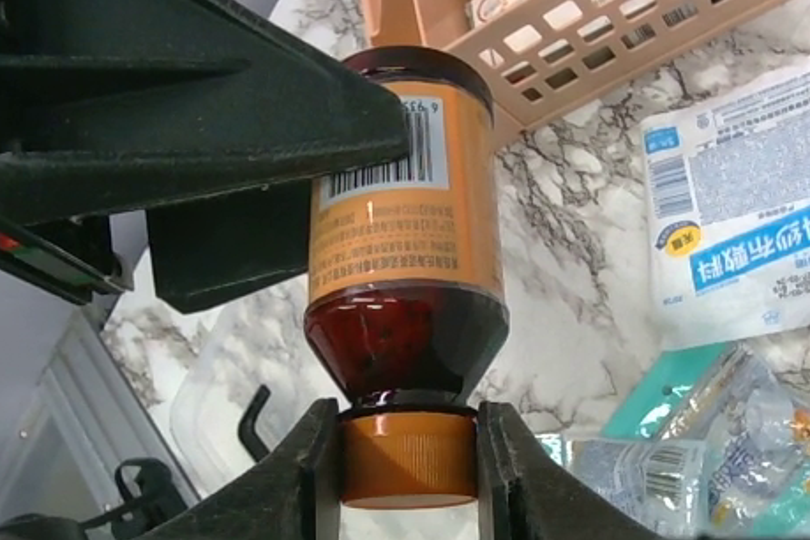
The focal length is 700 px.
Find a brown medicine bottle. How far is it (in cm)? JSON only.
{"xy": [405, 315], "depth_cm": 13.6}
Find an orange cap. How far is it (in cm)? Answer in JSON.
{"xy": [410, 461], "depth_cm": 13.0}
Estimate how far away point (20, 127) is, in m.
0.134
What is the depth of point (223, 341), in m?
0.507
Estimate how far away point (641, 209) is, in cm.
34.1
